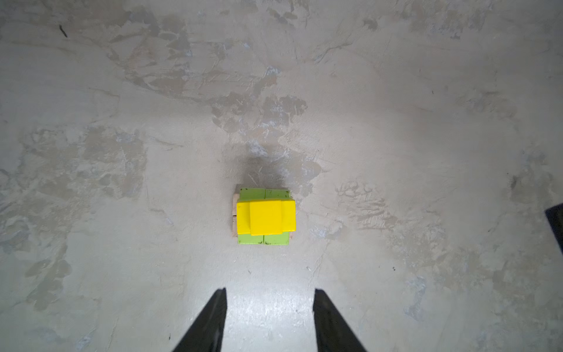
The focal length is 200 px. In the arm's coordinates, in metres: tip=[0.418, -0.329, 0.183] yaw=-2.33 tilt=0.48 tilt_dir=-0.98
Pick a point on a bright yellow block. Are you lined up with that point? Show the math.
Bright yellow block: at (264, 216)
Where the gripper would land: (257, 225)
Offset right in the image: about 0.008 m
Offset up in the image: about 0.008 m
Image right, in the arm's axes = (cos(yaw), sin(yaw)) = (cos(-2.33), sin(-2.33)) = (-0.688, -0.725)
Image up, in the arm's axes = (-sin(yaw), cos(yaw)) = (0.725, -0.688)
Move = offset right * image right + offset up * image up = 0.008 * (-0.688, -0.725) + 0.008 * (0.725, -0.688) = (0.000, -0.011) m
Goal = tip + move = (0.418, -0.329) + (0.000, -0.011) = (0.418, -0.340) m
Length of the move = sqrt(0.000^2 + (-0.011)^2) = 0.011 m
Lined up (within 0.02 m)? 0.011 < 0.02, so yes
